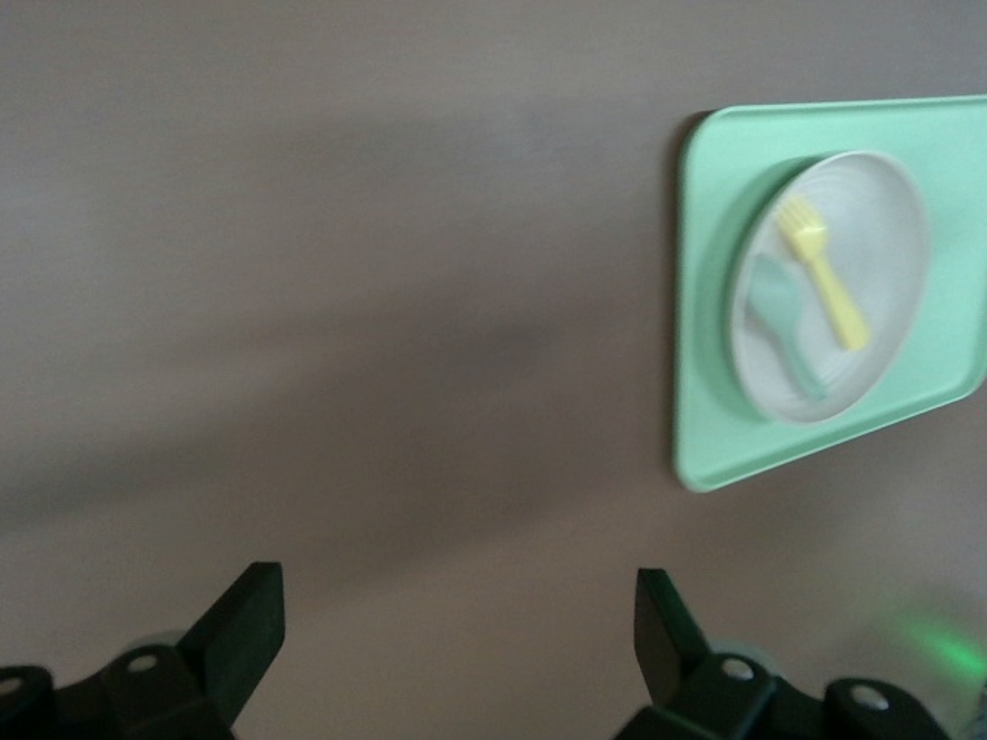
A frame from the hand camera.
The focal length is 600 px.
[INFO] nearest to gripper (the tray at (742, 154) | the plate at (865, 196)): The tray
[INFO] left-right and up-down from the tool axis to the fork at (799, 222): Right by 220 mm, up by 147 mm
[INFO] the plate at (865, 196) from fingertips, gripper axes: Right by 286 mm, up by 172 mm, forward by 297 mm
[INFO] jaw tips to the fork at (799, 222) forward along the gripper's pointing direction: 265 mm
